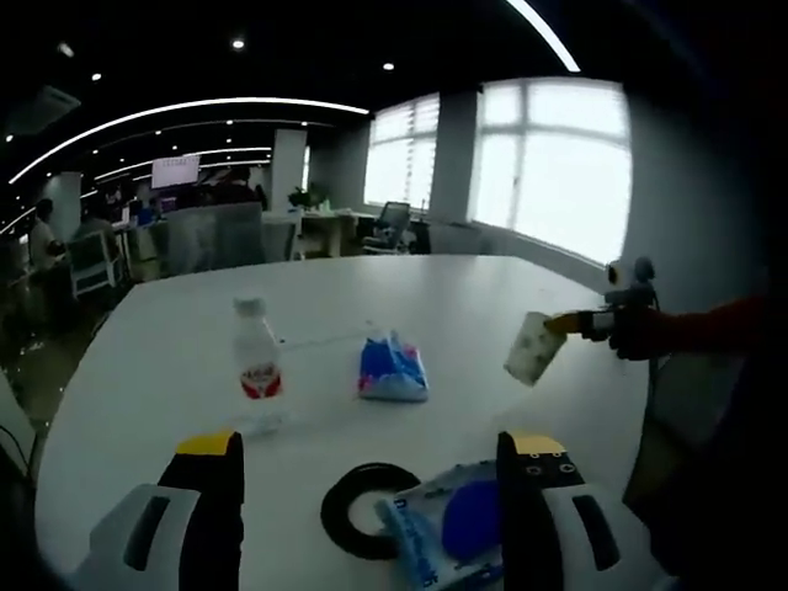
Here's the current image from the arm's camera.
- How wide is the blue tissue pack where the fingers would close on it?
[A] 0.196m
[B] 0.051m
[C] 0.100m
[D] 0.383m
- C
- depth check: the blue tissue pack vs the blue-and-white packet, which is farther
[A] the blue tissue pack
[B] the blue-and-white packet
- A
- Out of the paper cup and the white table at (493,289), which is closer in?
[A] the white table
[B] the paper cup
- B
